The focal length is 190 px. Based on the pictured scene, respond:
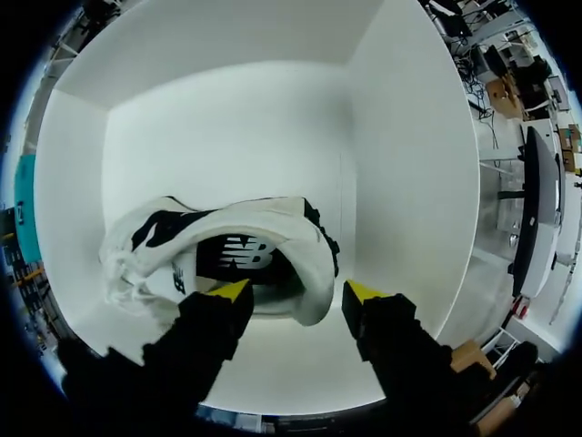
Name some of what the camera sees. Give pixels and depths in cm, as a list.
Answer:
- sneaker (291,222): 13.0 cm

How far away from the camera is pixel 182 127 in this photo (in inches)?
6.97

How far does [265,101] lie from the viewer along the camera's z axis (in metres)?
0.178

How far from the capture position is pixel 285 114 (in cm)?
18.1

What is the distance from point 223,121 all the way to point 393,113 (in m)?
0.165

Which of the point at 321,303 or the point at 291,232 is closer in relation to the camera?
the point at 321,303

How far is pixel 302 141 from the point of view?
186 mm

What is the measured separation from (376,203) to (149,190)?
0.830 ft

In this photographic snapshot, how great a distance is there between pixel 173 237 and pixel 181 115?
5.94 inches

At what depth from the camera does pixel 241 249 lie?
16.1 cm

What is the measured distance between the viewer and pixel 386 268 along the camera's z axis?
0.459 ft

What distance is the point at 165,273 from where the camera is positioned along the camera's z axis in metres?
0.114

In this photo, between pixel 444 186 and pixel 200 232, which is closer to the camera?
pixel 444 186

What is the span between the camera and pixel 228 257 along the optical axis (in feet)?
0.532

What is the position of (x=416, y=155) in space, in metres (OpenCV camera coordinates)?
(0.076, -0.037, 0.099)

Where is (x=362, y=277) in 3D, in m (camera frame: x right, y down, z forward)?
(0.071, 0.067, 0.187)

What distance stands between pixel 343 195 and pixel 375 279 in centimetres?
9.0

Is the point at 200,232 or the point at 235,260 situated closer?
the point at 200,232
